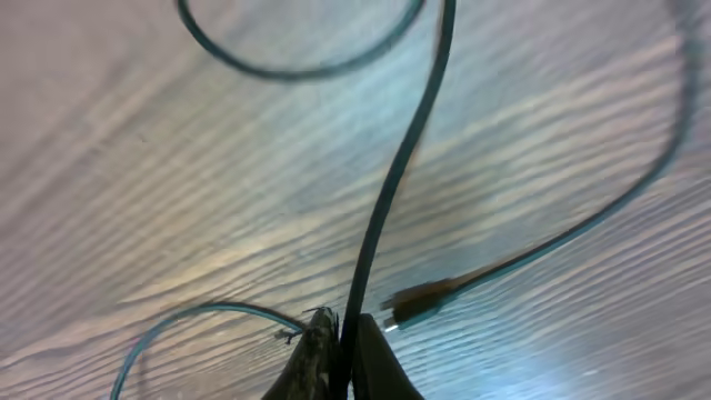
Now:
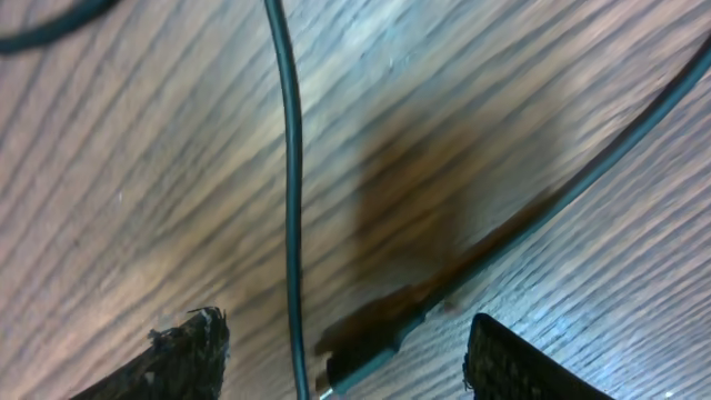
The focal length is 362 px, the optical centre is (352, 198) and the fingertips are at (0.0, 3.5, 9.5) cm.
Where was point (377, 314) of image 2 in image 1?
[427, 290]
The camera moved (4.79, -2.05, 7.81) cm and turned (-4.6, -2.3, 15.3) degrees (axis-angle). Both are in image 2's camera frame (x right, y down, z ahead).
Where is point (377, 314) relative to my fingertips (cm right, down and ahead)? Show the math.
Match in image 1: (427, 290)
Lens distortion: small
Without the rotation = (427, 290) rotated by (4.6, 2.3, -15.3) degrees = (459, 236)
Parallax in x = 459 - 377 = 82 px
Pixels from centre = 459 - 352 = 107 px
Depth = (focal length * move right - pixels from centre * move ahead) / parallax = (362 * 4.79 - 107 * 7.81) / 82 = (1733.98 - 835.67) / 82 = 898.31 / 82 = 11.0 cm
Right of the camera = (x - centre x) * depth / focal length = (377 - 352) * 11.0 / 362 = 0.8 cm
Down from the camera = (y - centre y) * depth / focal length = (314 - 198) * 11.0 / 362 = 3.5 cm
From the fingertips = (right, down, depth) - fingertips = (0.8, 3.5, 11.0) - (0.0, 3.5, 9.5) = (0.8, 0.0, 1.5) cm
Is that point where the fingertips would close? maybe
